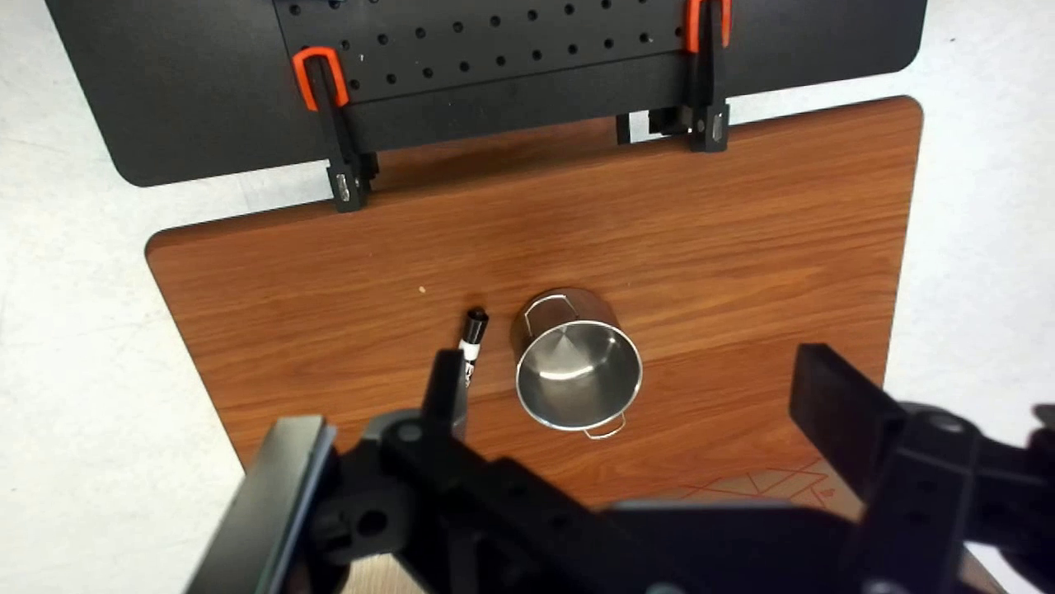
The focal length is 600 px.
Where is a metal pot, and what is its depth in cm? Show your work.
Pixel: (573, 349)
Edges: (570, 288), (584, 433)
Size in pixels = sqrt((584 - 570)**2 + (433 - 288)**2) = 146 px
True size ~ 11.1 cm
Distance from the camera = focal length * true size / size in pixels = 600 * 11.1 / 146 = 45.6 cm
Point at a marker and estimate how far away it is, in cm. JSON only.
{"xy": [474, 327], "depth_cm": 47.4}
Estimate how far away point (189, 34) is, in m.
0.39
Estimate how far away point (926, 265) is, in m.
1.42
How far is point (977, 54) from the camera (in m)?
1.21
